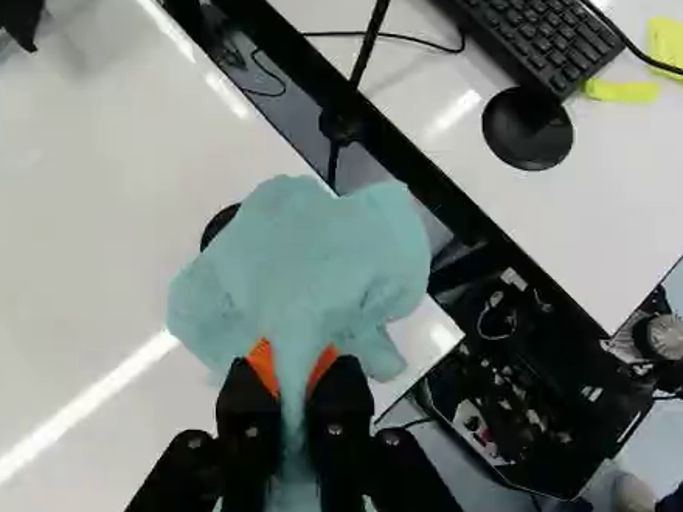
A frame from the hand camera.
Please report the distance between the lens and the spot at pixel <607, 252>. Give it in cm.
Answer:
Roughly 37 cm from the viewpoint.
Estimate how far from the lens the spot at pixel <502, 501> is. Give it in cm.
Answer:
Estimated at 104 cm.
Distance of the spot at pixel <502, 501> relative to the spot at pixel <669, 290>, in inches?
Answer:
That's roughly 33 in.
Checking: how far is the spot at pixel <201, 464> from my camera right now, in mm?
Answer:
It's about 107 mm away.
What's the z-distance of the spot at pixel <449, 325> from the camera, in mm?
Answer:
About 333 mm from the camera.
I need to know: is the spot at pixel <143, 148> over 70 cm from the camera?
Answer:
no
